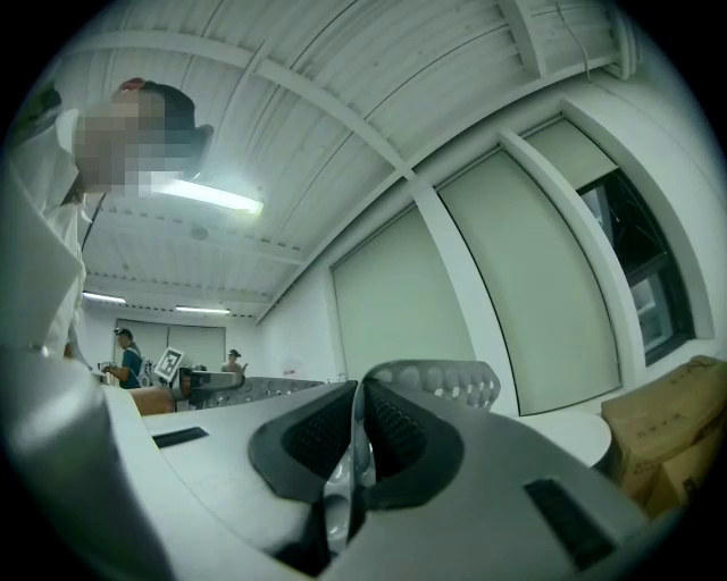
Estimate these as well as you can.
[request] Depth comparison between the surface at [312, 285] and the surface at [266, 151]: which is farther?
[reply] The surface at [312, 285].
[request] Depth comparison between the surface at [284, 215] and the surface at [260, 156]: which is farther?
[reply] The surface at [284, 215].
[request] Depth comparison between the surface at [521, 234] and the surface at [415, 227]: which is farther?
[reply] The surface at [415, 227].
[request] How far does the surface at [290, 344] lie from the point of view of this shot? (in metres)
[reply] 2.84 m.
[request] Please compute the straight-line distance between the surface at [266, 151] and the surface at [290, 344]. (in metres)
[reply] 2.82 m.
